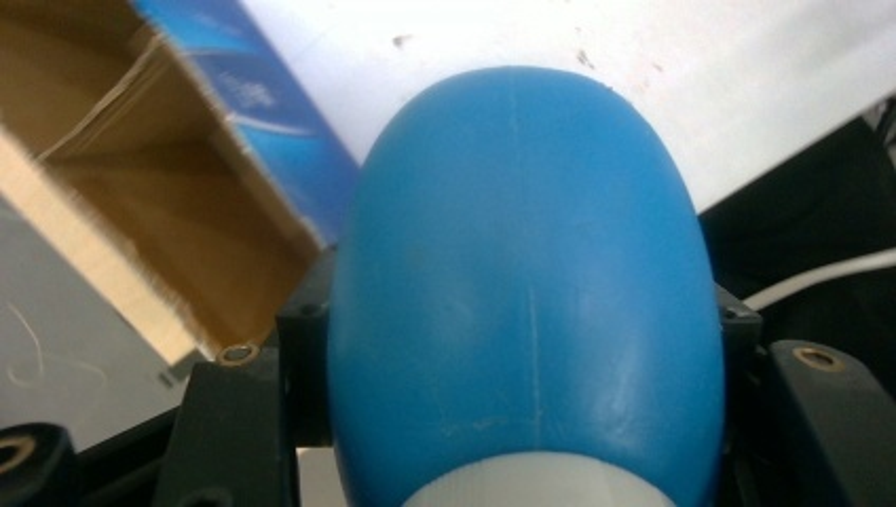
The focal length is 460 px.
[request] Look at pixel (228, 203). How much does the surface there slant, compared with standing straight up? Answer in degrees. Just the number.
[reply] 0
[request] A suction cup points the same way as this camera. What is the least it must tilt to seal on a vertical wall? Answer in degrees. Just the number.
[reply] 73
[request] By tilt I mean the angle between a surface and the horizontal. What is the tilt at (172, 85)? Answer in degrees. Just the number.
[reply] 87
